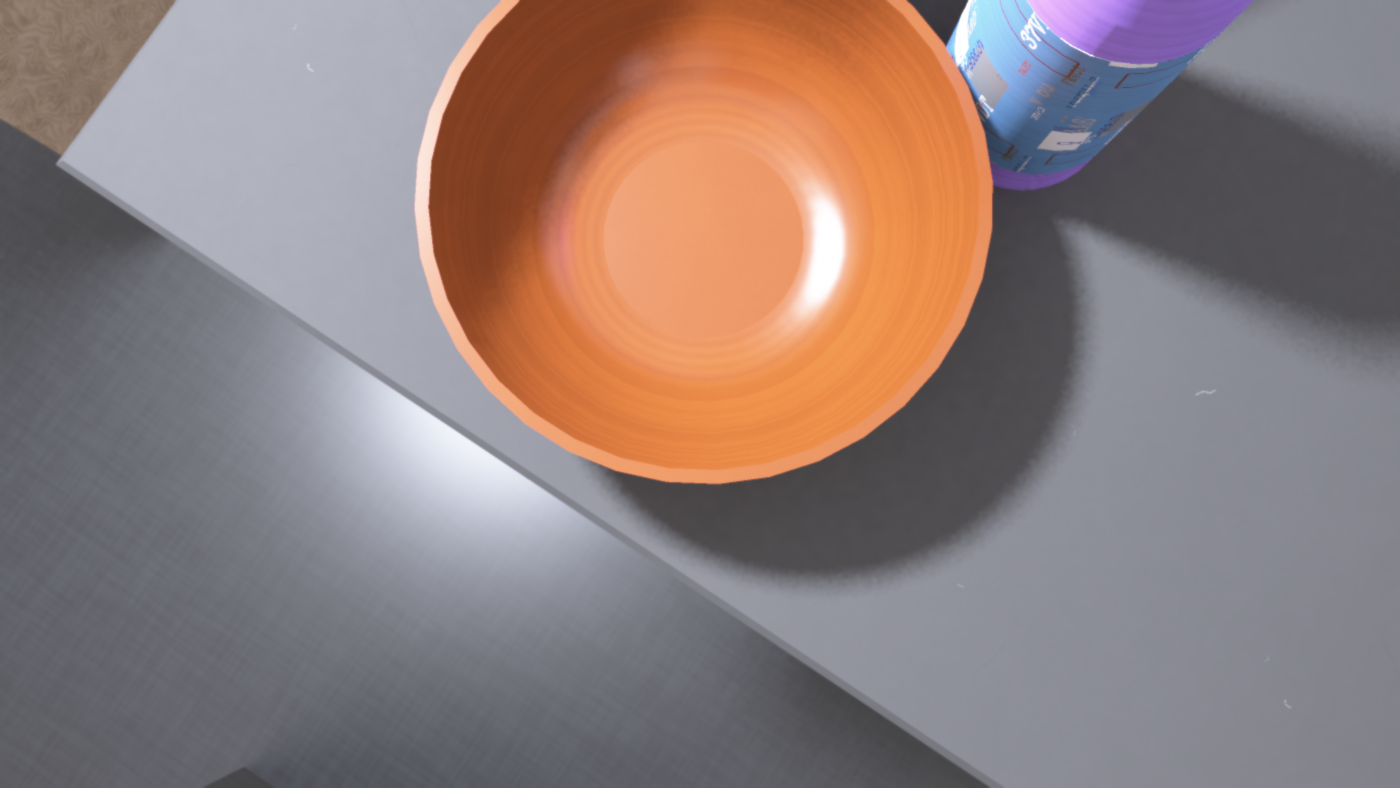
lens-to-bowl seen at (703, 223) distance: 33.8 cm
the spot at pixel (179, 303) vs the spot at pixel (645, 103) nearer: the spot at pixel (645, 103)
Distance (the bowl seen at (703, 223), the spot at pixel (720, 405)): 5.0 cm
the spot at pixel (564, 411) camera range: 30.2 cm
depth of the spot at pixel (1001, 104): 29.5 cm
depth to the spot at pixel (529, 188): 32.8 cm
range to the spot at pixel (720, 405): 32.2 cm
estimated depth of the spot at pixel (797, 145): 33.9 cm
